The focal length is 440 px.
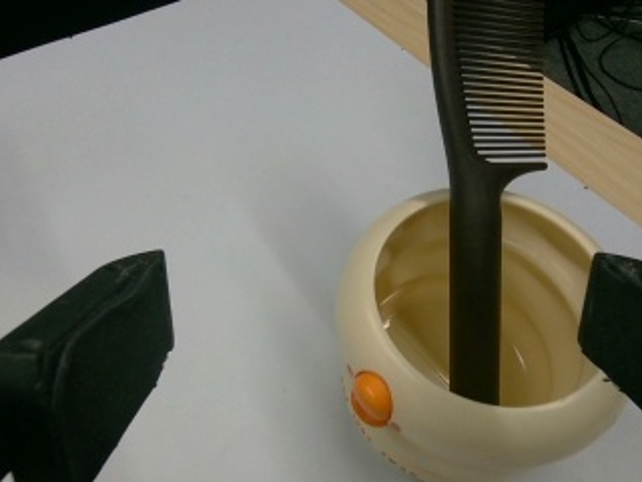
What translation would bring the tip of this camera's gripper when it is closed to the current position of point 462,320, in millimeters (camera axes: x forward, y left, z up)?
(31, -34, -20)

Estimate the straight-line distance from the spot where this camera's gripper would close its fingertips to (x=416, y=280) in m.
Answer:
0.108

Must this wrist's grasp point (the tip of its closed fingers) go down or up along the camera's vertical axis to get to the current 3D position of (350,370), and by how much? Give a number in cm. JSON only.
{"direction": "down", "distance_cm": 3.7}

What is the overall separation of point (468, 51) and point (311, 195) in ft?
0.540

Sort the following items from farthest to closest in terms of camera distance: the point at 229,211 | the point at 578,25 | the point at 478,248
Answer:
the point at 578,25 → the point at 229,211 → the point at 478,248

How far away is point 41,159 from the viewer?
0.336m

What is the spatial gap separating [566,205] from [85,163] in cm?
34.2

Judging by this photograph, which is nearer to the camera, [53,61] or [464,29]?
[464,29]

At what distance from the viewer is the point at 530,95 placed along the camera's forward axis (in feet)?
0.505

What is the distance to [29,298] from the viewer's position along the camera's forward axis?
0.879 feet

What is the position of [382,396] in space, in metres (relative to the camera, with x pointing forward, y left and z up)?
(0.131, -0.019, -0.047)

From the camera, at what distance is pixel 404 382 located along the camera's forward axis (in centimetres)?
12.7

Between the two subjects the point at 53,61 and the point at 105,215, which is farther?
the point at 53,61

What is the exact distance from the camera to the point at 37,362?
54 millimetres

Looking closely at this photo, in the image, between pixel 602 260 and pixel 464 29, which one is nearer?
pixel 602 260

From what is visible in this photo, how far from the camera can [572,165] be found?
317 millimetres

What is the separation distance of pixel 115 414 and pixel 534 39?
17.0cm

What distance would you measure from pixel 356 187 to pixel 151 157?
155 millimetres

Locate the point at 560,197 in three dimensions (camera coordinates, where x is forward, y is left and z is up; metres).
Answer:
(0.282, -0.159, 0.029)

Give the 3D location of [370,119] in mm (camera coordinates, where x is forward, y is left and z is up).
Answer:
(338, -39, 94)

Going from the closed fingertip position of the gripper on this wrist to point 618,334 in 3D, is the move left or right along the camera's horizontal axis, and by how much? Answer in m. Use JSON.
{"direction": "right", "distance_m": 0.046}

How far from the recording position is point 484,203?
14.6 cm

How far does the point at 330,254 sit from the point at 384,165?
0.082 metres

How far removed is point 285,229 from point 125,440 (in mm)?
145

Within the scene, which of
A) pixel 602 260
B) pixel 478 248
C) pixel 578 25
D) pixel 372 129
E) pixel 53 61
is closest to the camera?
pixel 602 260

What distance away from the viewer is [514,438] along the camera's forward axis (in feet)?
0.398

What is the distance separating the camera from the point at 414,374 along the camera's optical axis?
12.7 cm
